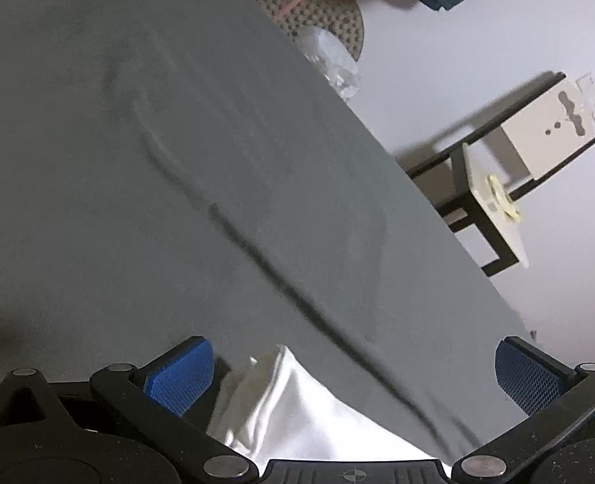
Check whether the distance from the camera to the dark grey bedspread seen at (x=61, y=120) is below 100mm. (yes/no)
Answer: No.
Distance of the spot at pixel (x=131, y=238) from the lens? (in millimetres) Just the number.
Answer: 224
How far into the scene is the small side table seen at (x=490, y=203), counting from the camera? (in millimetres) Just the number.
Answer: 1366
What's the depth to the spot at pixel (x=270, y=157)? (in millimetres) Just the number.
Answer: 361
Give me the range from the camera to the spot at pixel (x=553, y=217). (in millimetres) Just the number.
Answer: 1745
Quick check: how far is the dark grey bedspread seen at (x=61, y=120) from the small side table seen at (x=490, y=203)? (in millimetres) Just the number.
Answer: 1392
How far away from the viewer does the spot at pixel (x=317, y=335) sit? (in millimetres) Just the number.
Answer: 299
Please report the distance between the lens and the spot at pixel (x=55, y=180). (in millimetres) Just the number.
Answer: 200
